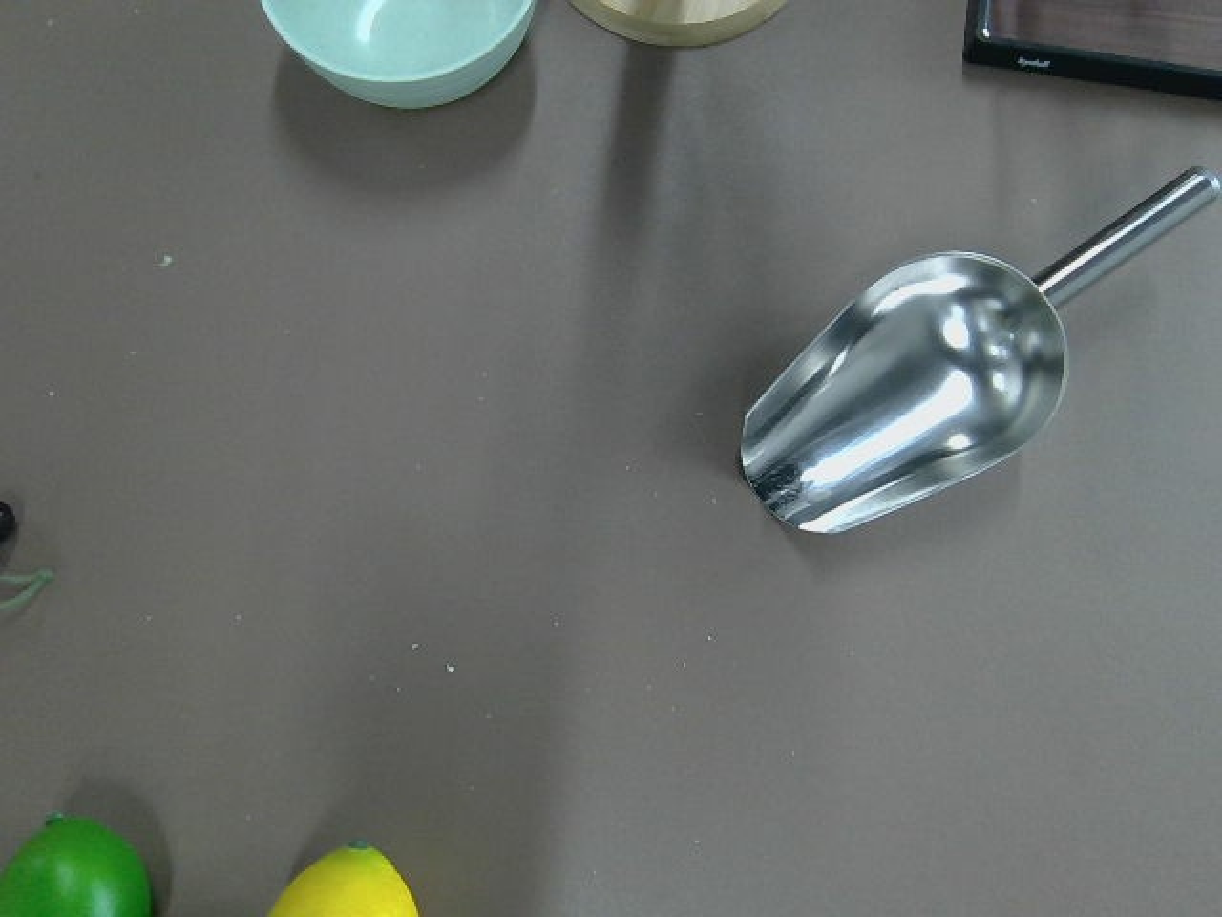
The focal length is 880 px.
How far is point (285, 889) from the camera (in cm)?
38.2
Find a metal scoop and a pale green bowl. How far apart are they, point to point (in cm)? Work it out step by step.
Metal scoop: pixel (936, 373), depth ≈ 40.1 cm
Pale green bowl: pixel (392, 52), depth ≈ 45.9 cm
Gap across the image ≈ 31.3 cm
Depth gap = 45.9 − 40.1 = 5.8 cm
Distance = √(gap across the image² + depth gap²) = √(31.3² + 5.8²) = 31.8 cm
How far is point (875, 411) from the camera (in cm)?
39.9
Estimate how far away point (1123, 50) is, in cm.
43.9
